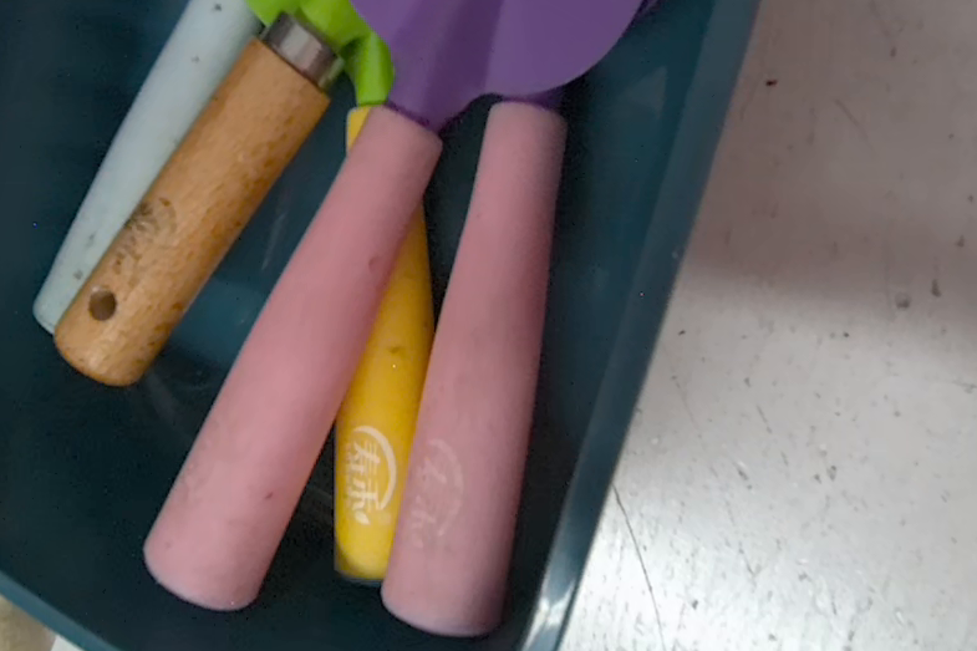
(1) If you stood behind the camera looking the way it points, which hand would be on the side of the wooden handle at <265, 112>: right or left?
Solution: left
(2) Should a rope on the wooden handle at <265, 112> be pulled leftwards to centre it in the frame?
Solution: no
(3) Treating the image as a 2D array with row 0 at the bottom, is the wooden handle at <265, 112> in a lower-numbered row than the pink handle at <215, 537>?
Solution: no
